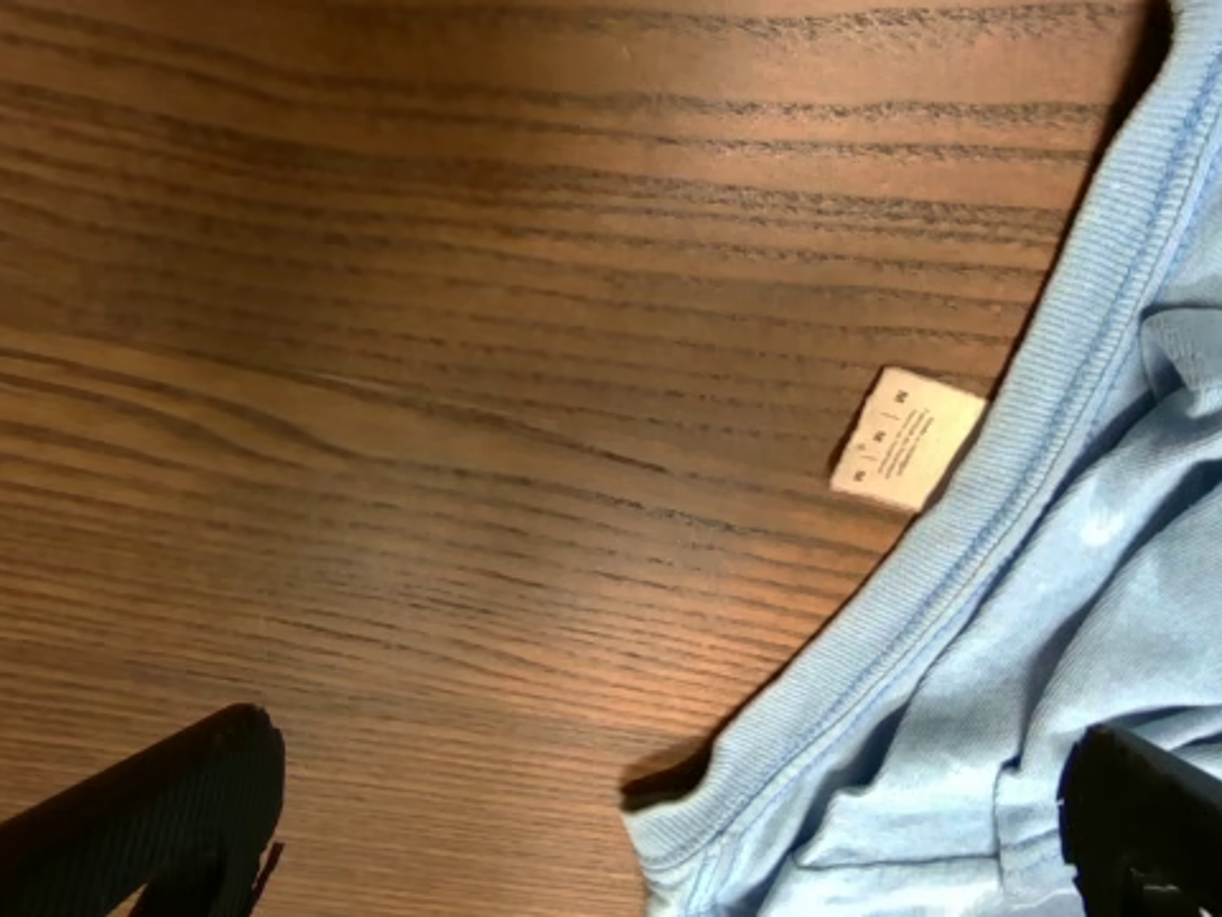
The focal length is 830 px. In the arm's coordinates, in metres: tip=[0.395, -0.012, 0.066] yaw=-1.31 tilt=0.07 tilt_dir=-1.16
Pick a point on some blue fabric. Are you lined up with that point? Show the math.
Blue fabric: pixel (1187, 571)
Spot straight below the gripper: (646, 469)
Offset right in the picture ≈ 0.108 m
Offset up in the picture ≈ -0.019 m
Picture right, in the arm's axes = (cos(yaw), sin(yaw)) = (cos(-1.31), sin(-1.31)) = (0.258, -0.966)
Picture up, in the arm's axes = (-sin(yaw), cos(yaw)) = (0.966, 0.258)
Move = offset right × picture right + offset up × picture up = 0.108 × (0.258, -0.966) + (-0.019) × (0.966, 0.258) = (0.010, -0.109) m
Goal = tip + move = (0.395, -0.012) + (0.010, -0.109) = (0.405, -0.121) m
Length of the move = √(0.010² + (-0.109)²) = 0.109 m
Lined up (within 0.02 m)? 0.109 ≥ 0.02, so no
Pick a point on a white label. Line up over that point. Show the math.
White label: pixel (920, 416)
Spot straight below the gripper: (646, 469)
Offset right in the picture ≈ 0.053 m
Offset up in the picture ≈ 0.010 m
Picture right, in the arm's axes = (cos(yaw), sin(yaw)) = (cos(-1.31), sin(-1.31)) = (0.258, -0.966)
Picture up, in the arm's axes = (-sin(yaw), cos(yaw)) = (0.966, 0.258)
Move = offset right × picture right + offset up × picture up = 0.053 × (0.258, -0.966) + 0.010 × (0.966, 0.258) = (0.023, -0.049) m
Goal = tip + move = (0.395, -0.012) + (0.023, -0.049) = (0.418, -0.061) m
Length of the move = √(0.023² + (-0.049)²) = 0.054 m
Lined up before moving (within 0.02 m)? 0.054 ≥ 0.02, so no
